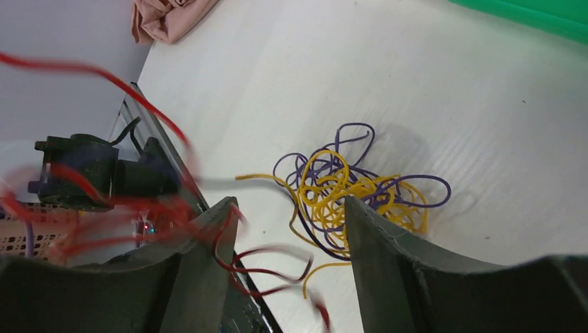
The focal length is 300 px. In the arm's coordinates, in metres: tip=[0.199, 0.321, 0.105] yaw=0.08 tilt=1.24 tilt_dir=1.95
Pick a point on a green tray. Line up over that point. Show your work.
Green tray: at (558, 16)
Where the gripper would land: (378, 213)
Gap right in the image ~ 0.115 m
Gap up in the image ~ 0.082 m
Image right, in the arm's axes = (cos(yaw), sin(yaw)) = (cos(0.08), sin(0.08)) = (0.997, 0.080)
Image up, in the arm's axes = (-sin(yaw), cos(yaw)) = (-0.080, 0.997)
Move = gap right * image right + gap up * image up = 0.115 * (0.997, 0.080) + 0.082 * (-0.080, 0.997) = (0.108, 0.091) m
Target = tip + move = (0.199, 0.321) + (0.108, 0.091) = (0.307, 0.412) m
Length of the move = sqrt(0.108**2 + 0.091**2) = 0.141 m
Lined up before moving (within 0.02 m)? 0.141 >= 0.02, so no
